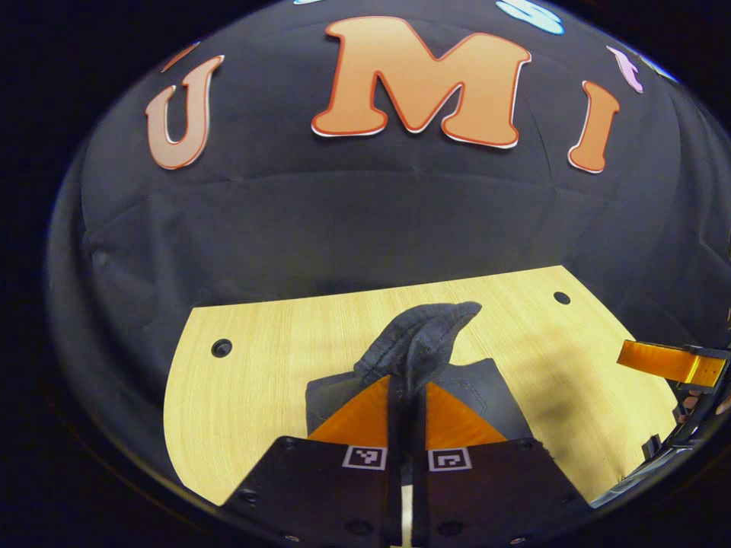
Operator: Of the two, the spot at 471,263 and the spot at 382,117, which one is farther back?
Robot: spot at 471,263
Operator: What is the true 3D distance from the spot at 447,309 to the spot at 236,252 (metres)? Just the number.
Robot: 0.549
Operator: How much distance lies between the spot at 471,263 and the spot at 234,322, point to point (metres)? Just the number.
Robot: 0.638
Operator: Can you tell me which is farther away, the spot at 234,322 or the spot at 471,436?
Robot: spot at 234,322
Operator: Checking: how far is the spot at 382,117 from the spot at 489,330 (metres)? Just the number.
Robot: 0.522
Operator: Find the distance between the spot at 489,330 and the camera. Measure in metres. Just the number.
Robot: 0.460
